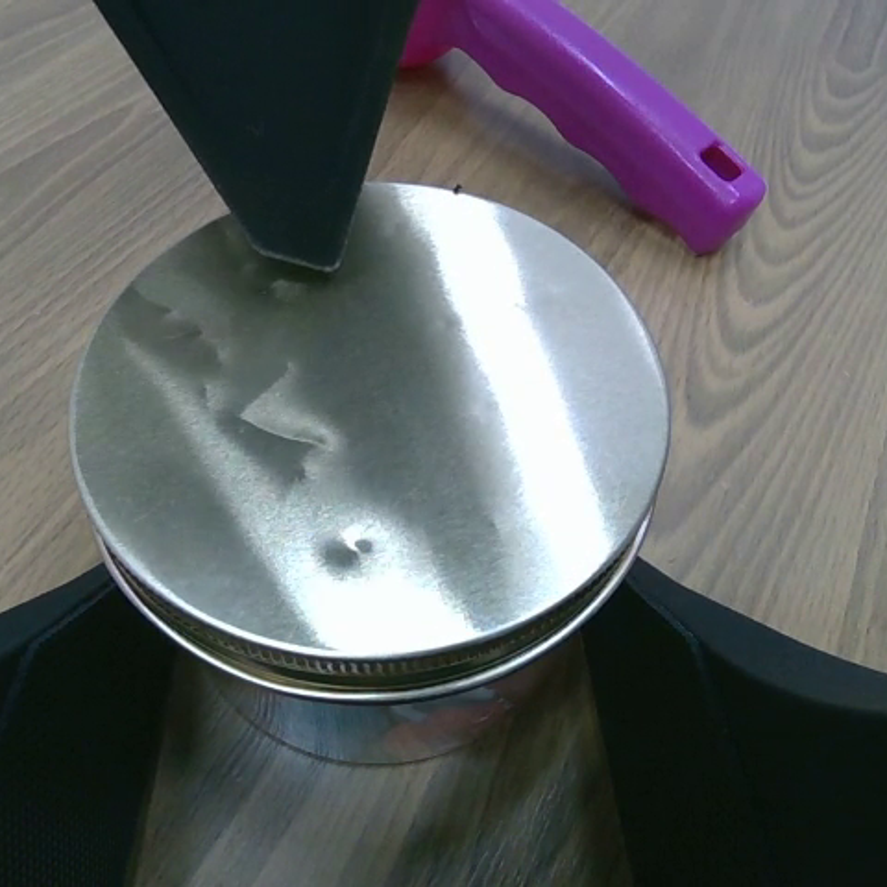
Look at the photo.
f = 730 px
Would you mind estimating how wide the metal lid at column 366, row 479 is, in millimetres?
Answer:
Probably around 76 mm.
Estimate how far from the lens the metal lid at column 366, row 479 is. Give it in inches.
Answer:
It's roughly 3.5 in from the lens.
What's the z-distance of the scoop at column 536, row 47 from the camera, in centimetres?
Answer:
21.5 cm from the camera.
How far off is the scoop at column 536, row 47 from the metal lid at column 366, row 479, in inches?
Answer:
7.2 in
